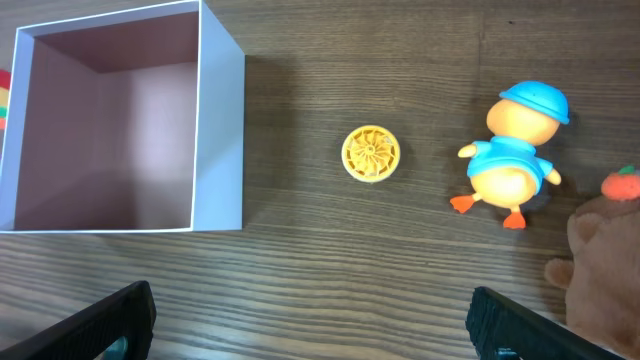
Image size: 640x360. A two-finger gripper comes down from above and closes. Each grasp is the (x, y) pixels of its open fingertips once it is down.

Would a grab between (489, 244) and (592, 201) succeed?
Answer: No

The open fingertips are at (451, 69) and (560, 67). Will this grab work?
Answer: No

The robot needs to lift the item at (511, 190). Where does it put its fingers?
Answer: [[457, 170], [562, 131]]

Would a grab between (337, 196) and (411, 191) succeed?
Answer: No

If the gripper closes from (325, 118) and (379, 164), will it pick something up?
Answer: No

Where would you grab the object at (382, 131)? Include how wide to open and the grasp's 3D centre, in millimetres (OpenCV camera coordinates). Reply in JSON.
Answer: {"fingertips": [[333, 161], [409, 153]], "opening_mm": 71, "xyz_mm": [51, -20, 306]}

